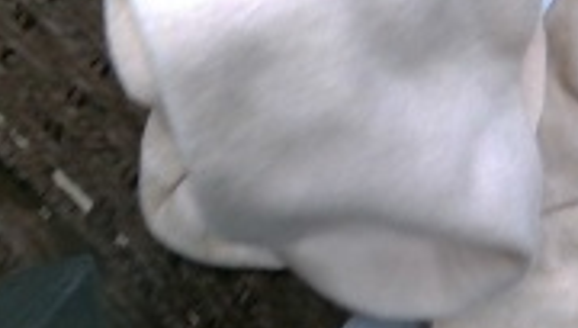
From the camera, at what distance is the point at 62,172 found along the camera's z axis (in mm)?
207

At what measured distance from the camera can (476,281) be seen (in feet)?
0.532

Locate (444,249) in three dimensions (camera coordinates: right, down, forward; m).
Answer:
(0.036, 0.020, 0.159)

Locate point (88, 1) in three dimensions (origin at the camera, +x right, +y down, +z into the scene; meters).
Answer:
(-0.056, -0.045, 0.208)

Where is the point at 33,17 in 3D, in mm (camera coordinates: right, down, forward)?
(-72, -41, 210)

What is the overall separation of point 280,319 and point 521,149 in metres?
0.084

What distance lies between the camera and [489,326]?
163 mm

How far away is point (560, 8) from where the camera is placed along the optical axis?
0.161m

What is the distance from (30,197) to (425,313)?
119mm

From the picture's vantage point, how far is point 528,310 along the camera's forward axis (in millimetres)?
164

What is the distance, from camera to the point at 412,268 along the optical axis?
0.161 metres

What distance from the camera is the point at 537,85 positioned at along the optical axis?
0.528 ft

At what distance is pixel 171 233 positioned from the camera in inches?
7.54

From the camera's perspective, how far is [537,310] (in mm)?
164
